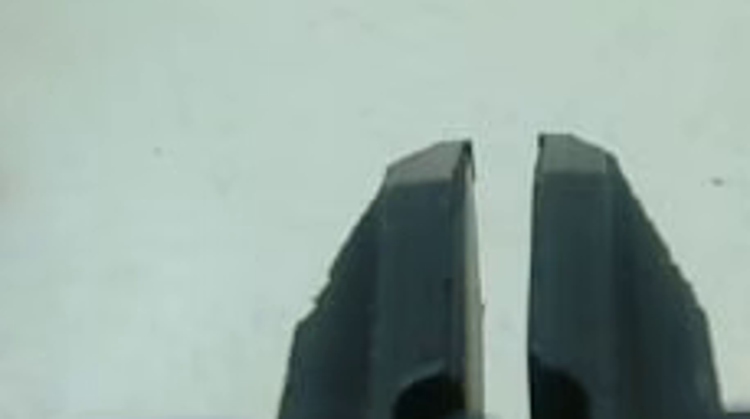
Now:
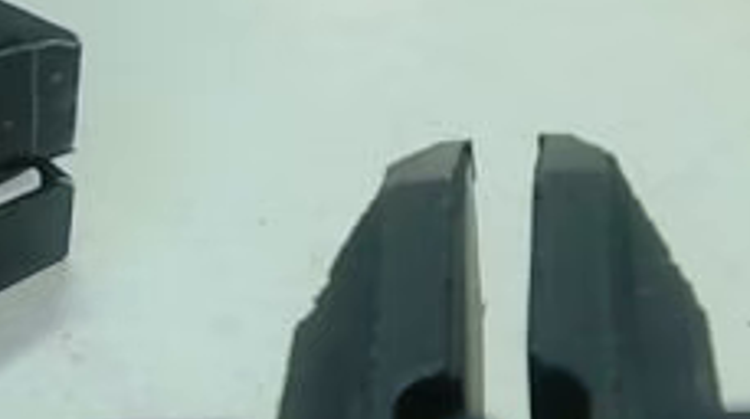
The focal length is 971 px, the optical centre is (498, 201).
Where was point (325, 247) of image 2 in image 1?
[233, 169]
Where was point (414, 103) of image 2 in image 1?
out of view
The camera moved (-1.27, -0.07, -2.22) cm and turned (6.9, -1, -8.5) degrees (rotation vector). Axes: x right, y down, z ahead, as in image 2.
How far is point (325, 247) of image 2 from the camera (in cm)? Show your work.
In image 1: (233, 169)
Lens distortion: small
Without the rotation = (233, 169) rotated by (-6.9, 1, 8.5) degrees = (250, 248)
Disparity in x = 250 - 325 = -75 px
Pixels from centre = 250 - 498 = -248 px
Depth = (focal length * move right - pixels from centre * move ahead) / disparity = (971 * (-1.27) - (-248) * (-2.22)) / (-75) = (-1233.17 - 550.56) / (-75) = -1783.73 / (-75) = 23.8 cm
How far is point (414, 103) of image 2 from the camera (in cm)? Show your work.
In image 1: out of view, so can't triangulate
Depth ≈ 29.8 cm
